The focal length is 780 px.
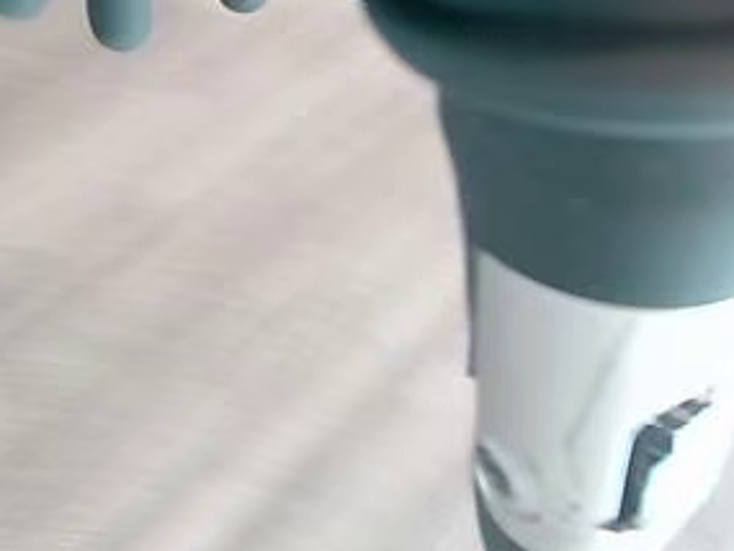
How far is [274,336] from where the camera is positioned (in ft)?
2.330

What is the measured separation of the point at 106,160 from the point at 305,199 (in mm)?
197

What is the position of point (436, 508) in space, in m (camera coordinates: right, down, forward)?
(0.063, 0.229, 0.839)

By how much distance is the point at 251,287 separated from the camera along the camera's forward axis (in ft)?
2.272

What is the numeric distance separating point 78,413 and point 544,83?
55.8 cm

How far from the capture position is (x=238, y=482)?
2.269 ft

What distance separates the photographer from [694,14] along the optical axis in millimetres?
116

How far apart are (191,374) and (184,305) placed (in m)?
0.059

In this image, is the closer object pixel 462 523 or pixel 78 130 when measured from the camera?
pixel 78 130

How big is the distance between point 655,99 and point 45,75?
0.551 meters

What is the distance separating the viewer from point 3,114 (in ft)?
1.806

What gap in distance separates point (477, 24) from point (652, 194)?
0.046 m

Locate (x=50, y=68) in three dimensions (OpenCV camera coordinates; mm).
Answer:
(-250, -163, 570)

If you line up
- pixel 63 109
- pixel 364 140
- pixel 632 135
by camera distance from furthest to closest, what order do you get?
1. pixel 364 140
2. pixel 63 109
3. pixel 632 135

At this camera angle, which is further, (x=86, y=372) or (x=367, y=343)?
(x=367, y=343)

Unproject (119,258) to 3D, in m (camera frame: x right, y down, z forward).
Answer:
(-0.202, -0.013, 0.614)

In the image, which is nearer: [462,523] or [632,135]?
[632,135]

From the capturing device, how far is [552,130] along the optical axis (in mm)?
136

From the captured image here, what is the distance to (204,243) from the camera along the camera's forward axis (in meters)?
0.662

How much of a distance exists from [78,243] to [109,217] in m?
0.033

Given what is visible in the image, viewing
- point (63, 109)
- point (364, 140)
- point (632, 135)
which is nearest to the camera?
point (632, 135)

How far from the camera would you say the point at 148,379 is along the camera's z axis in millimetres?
636

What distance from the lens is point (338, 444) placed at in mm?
758
